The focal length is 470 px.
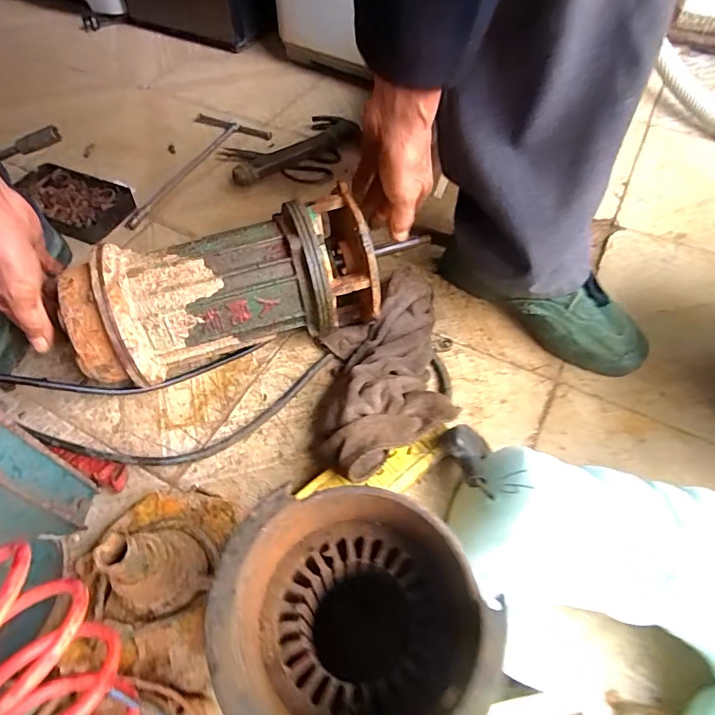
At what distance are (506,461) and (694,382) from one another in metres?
0.273

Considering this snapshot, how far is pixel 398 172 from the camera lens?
423 millimetres

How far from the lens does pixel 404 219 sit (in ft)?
1.531

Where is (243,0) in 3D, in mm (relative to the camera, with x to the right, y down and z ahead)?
(-242, -748, 993)

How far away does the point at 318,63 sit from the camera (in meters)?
0.979

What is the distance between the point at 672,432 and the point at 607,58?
358mm

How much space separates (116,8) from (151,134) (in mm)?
537

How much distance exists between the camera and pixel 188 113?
2.850 feet

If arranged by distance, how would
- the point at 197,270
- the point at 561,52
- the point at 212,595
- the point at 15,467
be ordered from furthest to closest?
the point at 197,270 → the point at 561,52 → the point at 15,467 → the point at 212,595

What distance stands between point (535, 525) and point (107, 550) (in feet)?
1.071

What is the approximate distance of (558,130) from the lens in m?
0.417

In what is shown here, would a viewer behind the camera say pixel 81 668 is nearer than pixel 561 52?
Yes

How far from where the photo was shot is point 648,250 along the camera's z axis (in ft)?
2.216

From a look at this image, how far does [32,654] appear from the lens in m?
0.271

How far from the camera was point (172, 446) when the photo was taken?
48.4 cm

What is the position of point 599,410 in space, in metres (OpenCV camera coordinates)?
(0.261, 0.058, 0.513)

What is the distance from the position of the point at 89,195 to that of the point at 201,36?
57.9 centimetres

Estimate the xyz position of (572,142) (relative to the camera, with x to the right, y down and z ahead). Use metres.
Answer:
(0.185, -0.186, 0.419)

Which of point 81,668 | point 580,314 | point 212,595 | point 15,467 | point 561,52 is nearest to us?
point 212,595

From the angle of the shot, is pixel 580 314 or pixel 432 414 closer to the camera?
pixel 432 414

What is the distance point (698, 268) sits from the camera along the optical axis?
63.9 cm

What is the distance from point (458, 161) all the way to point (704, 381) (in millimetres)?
363

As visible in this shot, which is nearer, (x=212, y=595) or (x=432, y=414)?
(x=212, y=595)
